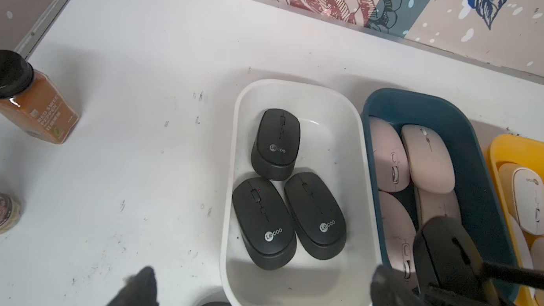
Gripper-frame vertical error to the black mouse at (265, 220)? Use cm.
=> down: 13.1
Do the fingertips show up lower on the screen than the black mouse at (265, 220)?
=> yes
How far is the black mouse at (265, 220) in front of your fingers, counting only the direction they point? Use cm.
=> 15.8
